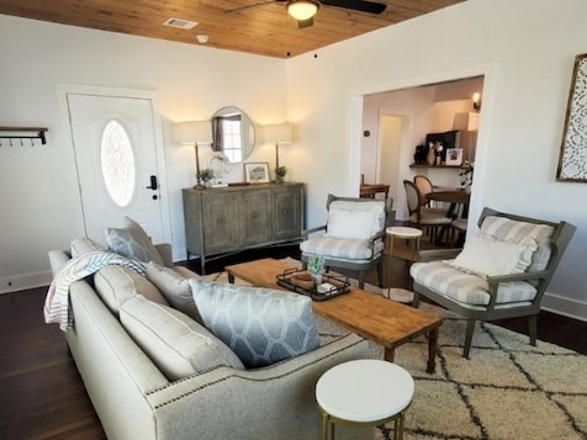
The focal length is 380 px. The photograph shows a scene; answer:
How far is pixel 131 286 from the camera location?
1.61 m

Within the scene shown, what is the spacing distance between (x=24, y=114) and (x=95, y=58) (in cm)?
89

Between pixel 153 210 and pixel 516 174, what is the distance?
3.69 m

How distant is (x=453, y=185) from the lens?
6.67 m

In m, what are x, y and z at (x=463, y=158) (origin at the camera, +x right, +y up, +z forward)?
(2.87, 1.03, 6.71)

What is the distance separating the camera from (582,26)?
2.84 meters

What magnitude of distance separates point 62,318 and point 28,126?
2.45 meters

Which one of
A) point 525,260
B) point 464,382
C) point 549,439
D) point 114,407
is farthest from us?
point 525,260

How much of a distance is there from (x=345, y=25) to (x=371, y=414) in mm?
3782

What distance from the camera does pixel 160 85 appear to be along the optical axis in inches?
171

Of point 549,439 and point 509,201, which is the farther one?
point 509,201

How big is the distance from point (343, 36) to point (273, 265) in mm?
2760

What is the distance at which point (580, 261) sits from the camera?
301cm

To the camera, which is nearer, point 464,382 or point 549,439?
point 549,439

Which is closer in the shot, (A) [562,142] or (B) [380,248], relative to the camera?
(A) [562,142]

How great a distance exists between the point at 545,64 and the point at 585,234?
4.31 feet

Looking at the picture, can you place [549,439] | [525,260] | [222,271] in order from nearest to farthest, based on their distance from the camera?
1. [549,439]
2. [525,260]
3. [222,271]

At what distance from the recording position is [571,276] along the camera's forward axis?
10.1ft

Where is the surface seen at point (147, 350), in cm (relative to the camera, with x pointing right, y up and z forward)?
(-51, -46, 128)

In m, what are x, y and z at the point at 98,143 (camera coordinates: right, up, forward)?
(-2.06, 0.80, 3.97)

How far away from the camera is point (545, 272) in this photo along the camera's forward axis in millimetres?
2504

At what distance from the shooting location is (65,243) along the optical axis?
151 inches

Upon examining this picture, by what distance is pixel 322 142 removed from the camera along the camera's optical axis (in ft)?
16.6
